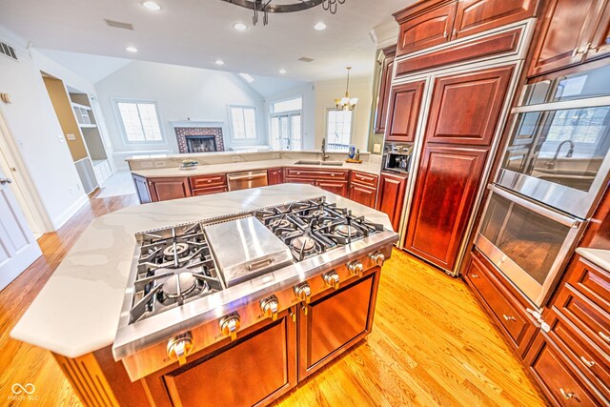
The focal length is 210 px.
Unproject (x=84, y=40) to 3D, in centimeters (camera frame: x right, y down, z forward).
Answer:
(-298, -220, 290)

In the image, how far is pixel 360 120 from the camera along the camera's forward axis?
6152mm

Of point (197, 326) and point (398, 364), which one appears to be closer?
point (197, 326)

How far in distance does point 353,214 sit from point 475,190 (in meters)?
1.22

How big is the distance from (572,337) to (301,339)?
1331 millimetres

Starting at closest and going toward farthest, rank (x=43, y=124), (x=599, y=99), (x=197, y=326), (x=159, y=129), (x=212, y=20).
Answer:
1. (x=197, y=326)
2. (x=599, y=99)
3. (x=212, y=20)
4. (x=43, y=124)
5. (x=159, y=129)

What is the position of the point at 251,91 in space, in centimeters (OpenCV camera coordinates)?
(-224, -468, 895)

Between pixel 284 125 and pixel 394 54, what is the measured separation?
257 inches

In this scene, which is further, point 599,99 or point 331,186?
point 331,186

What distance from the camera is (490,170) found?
1.69 m

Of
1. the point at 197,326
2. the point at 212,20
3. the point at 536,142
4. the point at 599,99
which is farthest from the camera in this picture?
the point at 212,20

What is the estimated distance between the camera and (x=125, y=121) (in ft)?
23.6

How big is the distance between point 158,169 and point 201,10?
6.83ft

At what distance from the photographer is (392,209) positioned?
2467mm

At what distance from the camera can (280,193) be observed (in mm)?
1717

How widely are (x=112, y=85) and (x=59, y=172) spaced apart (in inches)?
196

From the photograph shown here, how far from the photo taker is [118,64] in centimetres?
610

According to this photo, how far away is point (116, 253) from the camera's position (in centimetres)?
91

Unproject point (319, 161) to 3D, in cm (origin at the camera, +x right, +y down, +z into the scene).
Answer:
(26, -75, 382)

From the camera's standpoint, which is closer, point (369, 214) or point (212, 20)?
point (369, 214)

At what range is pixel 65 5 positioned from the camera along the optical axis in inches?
82.2

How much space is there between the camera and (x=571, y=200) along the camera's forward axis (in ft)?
3.68

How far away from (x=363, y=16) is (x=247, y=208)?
98.6 inches
